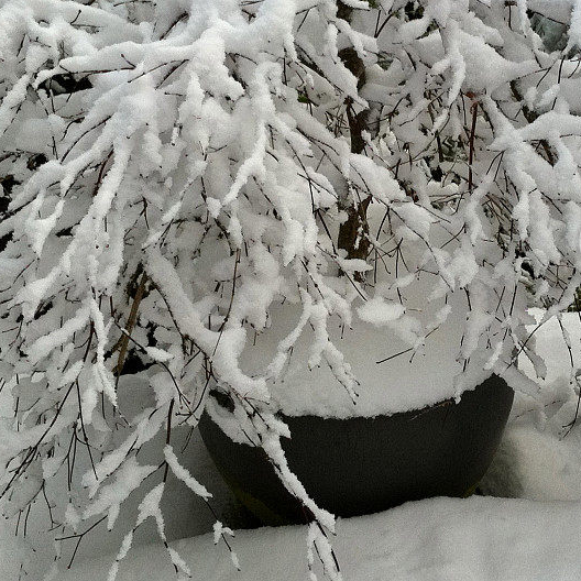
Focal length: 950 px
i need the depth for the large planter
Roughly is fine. 1.6m
